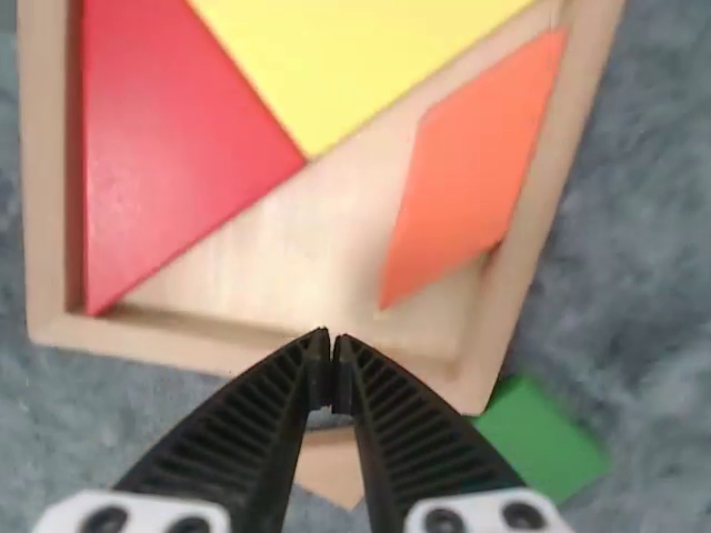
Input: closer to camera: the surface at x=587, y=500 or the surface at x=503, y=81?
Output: surface at x=503, y=81
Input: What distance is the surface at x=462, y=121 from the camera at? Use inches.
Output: 4.4
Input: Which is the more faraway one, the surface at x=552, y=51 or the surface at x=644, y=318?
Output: surface at x=644, y=318
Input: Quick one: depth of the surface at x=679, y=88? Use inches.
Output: 4.6
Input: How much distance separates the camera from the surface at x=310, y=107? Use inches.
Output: 4.3
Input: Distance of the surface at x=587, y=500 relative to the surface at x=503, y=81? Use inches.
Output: 5.0
